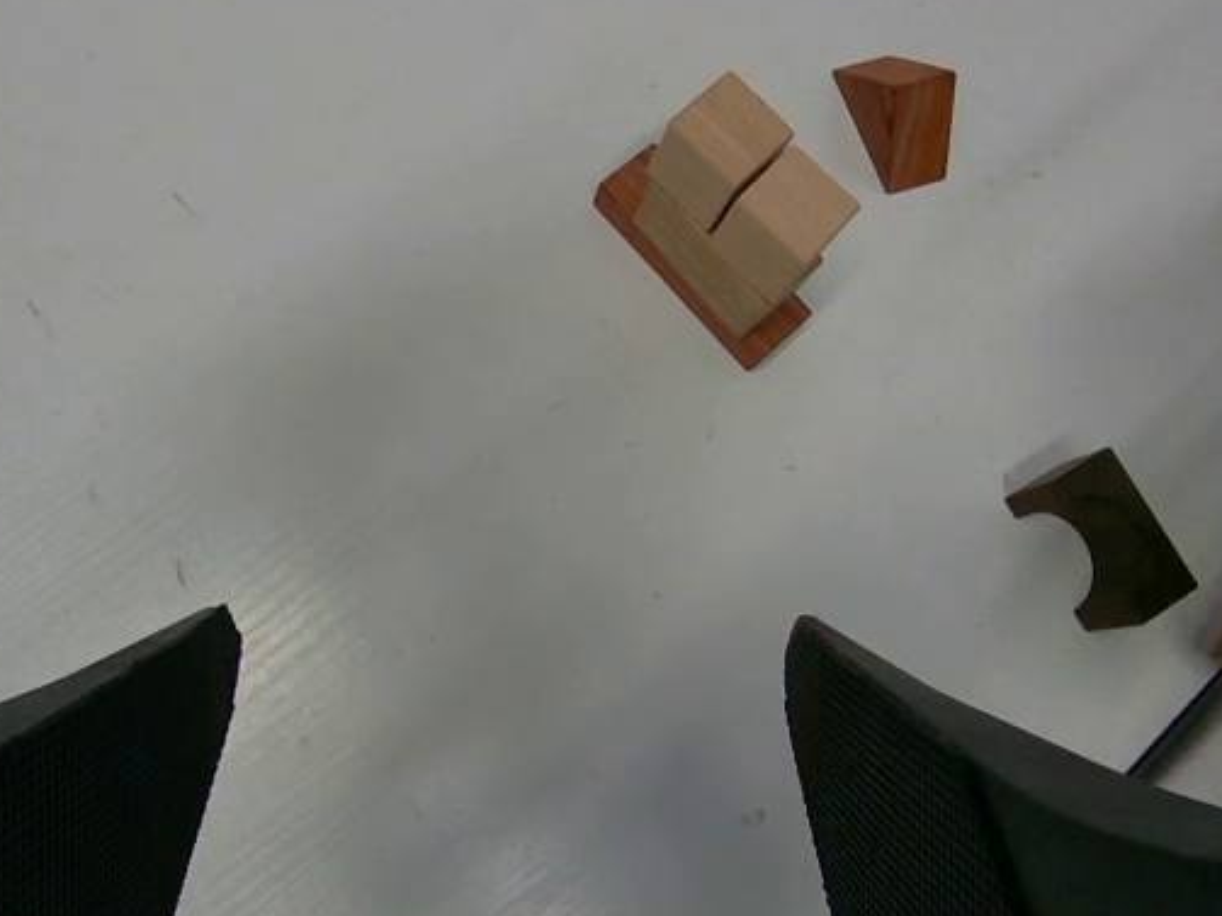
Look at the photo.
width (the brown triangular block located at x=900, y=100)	36 millimetres
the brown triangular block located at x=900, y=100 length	53 millimetres
